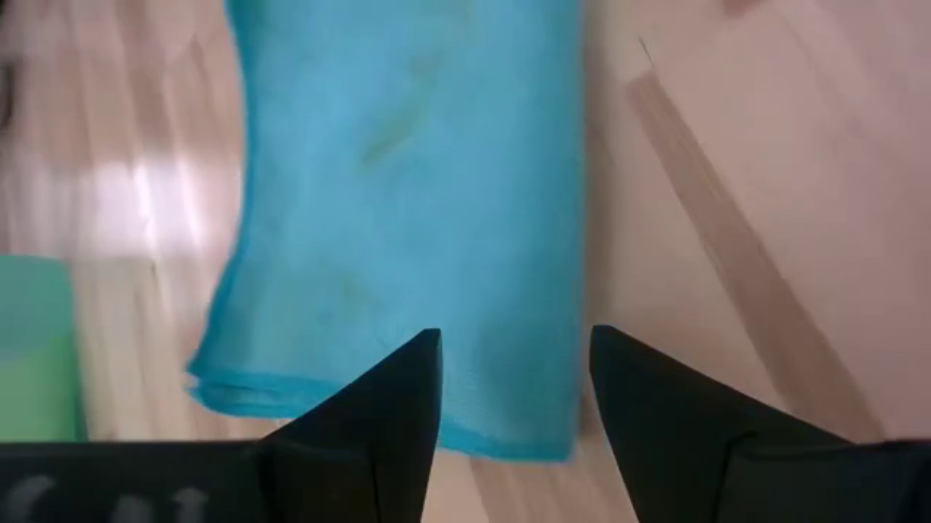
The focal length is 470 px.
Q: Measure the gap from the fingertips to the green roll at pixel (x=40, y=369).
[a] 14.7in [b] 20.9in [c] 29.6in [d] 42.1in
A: [a]
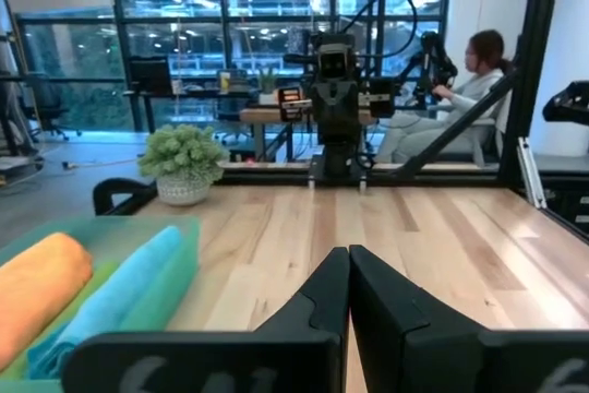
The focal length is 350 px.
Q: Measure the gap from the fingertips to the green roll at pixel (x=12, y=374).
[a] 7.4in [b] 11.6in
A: [b]
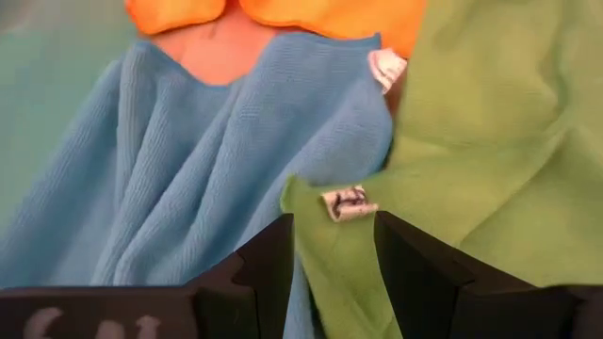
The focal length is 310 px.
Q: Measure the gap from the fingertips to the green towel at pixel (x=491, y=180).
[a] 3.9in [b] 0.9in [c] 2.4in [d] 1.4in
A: [a]
